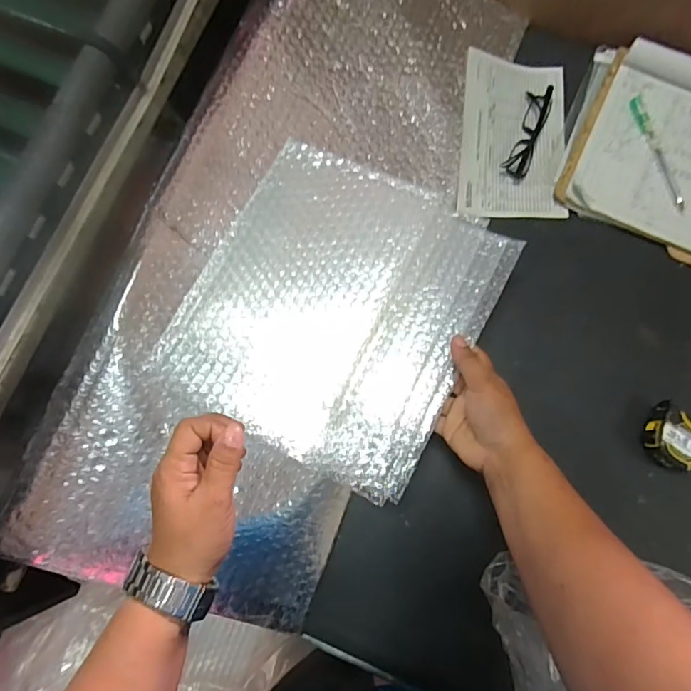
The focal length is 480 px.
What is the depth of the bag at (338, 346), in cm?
48.3
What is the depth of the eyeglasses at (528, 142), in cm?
60.1
